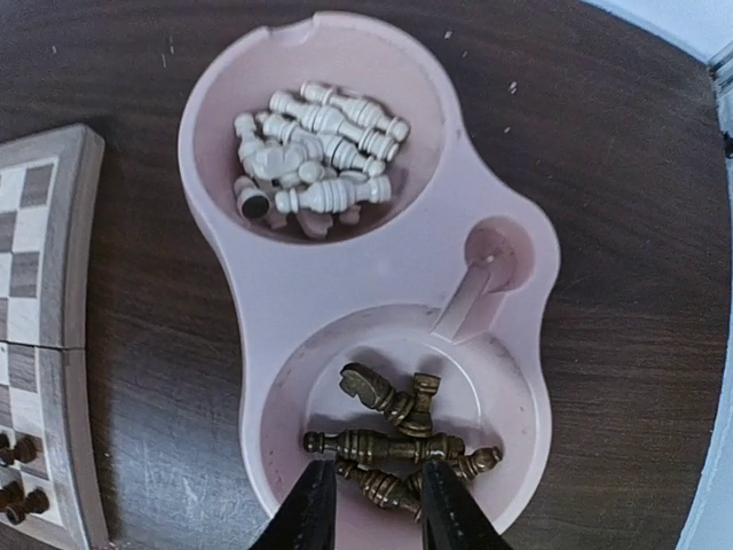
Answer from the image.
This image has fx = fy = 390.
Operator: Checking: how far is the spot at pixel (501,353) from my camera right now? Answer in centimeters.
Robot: It's about 16.3 centimeters away.
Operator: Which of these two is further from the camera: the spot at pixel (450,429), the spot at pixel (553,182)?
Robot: The spot at pixel (553,182) sits farther back.
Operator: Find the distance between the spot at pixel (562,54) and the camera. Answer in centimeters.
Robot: It's 23.8 centimeters away.
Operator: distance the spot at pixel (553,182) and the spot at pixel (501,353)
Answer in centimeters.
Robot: roughly 12.4 centimeters
